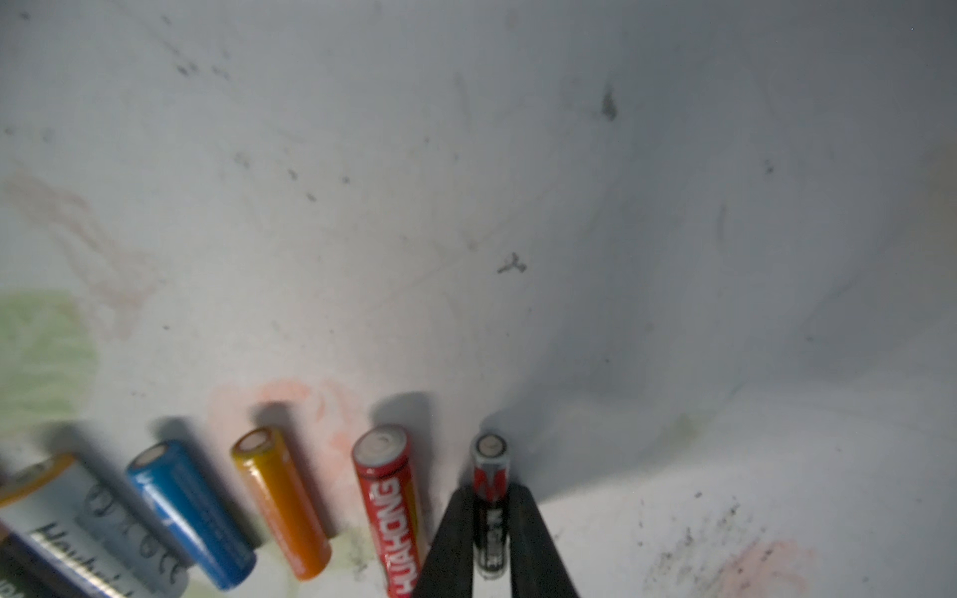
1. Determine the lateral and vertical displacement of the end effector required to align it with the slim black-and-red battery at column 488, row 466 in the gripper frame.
right: 0.1 inches; up: 0.8 inches
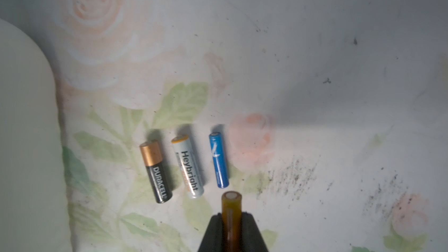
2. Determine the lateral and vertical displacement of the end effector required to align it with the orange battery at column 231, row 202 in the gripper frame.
right: 0.1 inches; up: 0.6 inches
